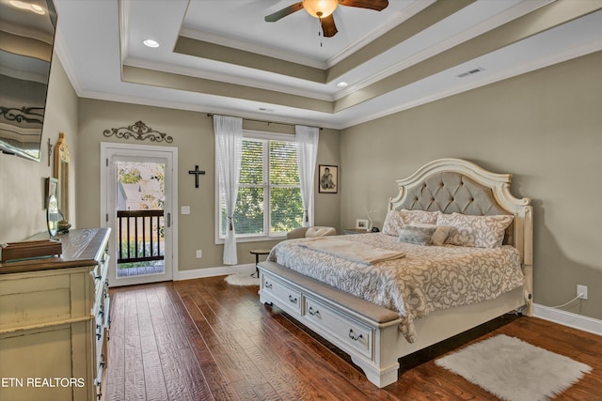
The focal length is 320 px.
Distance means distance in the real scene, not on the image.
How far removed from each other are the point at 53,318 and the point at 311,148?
489 centimetres

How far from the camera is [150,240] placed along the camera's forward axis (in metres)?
4.75

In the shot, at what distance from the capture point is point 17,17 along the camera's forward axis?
4.54ft

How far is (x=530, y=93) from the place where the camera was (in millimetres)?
3412

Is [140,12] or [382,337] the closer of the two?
[382,337]

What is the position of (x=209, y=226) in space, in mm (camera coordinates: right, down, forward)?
(-1472, 423, 5086)

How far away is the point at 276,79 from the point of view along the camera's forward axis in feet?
14.7

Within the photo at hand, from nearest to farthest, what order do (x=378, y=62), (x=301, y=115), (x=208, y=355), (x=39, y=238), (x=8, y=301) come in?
1. (x=8, y=301)
2. (x=39, y=238)
3. (x=208, y=355)
4. (x=378, y=62)
5. (x=301, y=115)

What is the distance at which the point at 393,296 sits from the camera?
2283 millimetres

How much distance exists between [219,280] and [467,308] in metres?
3.42

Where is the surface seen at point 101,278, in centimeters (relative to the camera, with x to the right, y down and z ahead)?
(-126, 49, 200)

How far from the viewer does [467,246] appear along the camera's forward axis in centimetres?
346

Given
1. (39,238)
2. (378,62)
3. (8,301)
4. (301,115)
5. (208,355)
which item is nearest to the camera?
(8,301)

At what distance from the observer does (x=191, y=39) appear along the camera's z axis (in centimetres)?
371

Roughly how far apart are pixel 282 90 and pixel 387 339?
12.6 ft

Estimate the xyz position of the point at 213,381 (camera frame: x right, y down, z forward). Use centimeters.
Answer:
(-62, 128, 224)

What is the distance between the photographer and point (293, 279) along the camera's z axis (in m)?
3.14

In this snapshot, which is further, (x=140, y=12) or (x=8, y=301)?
(x=140, y=12)

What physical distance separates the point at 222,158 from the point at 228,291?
2091mm

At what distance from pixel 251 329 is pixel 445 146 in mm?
3364

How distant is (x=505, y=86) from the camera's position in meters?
3.61

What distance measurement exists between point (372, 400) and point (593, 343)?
2.20m

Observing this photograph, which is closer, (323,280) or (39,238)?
(39,238)
